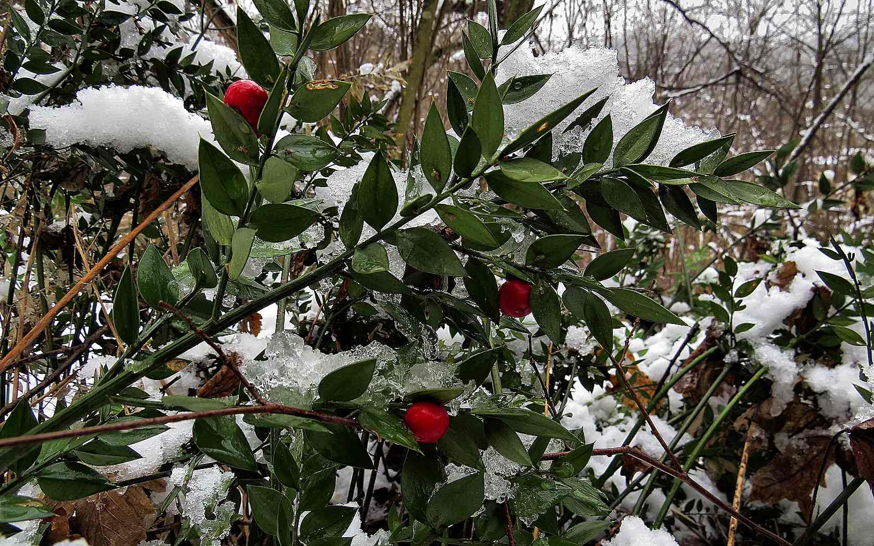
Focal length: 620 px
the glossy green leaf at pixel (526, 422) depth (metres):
0.145
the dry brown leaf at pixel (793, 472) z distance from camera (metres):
0.278
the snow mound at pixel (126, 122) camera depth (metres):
0.226
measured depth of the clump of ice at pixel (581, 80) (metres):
0.171
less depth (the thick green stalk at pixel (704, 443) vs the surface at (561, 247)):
surface at (561, 247)
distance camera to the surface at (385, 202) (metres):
0.134
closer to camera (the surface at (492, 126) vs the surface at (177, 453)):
surface at (492, 126)
